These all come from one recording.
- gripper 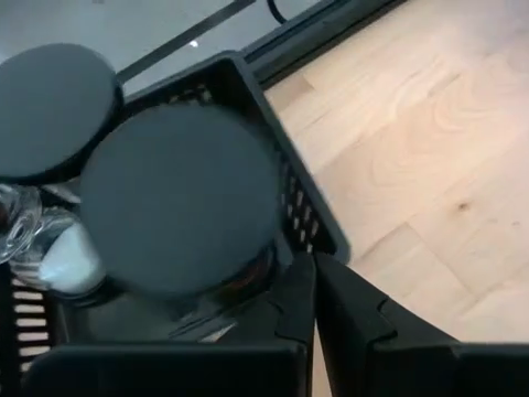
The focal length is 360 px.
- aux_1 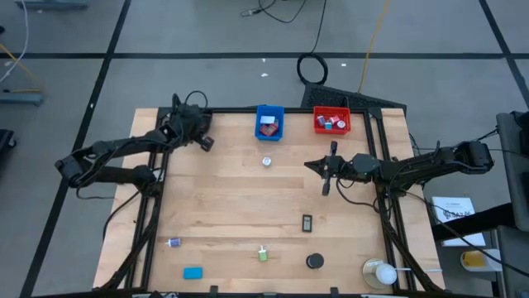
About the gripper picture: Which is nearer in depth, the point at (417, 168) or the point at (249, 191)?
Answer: The point at (249, 191).
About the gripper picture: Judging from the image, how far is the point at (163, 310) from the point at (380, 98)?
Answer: About 16.2 centimetres.
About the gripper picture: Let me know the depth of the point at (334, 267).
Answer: About 9.2 centimetres.
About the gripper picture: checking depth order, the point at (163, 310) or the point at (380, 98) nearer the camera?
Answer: The point at (163, 310).
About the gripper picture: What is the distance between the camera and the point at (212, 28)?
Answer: About 143.2 centimetres.
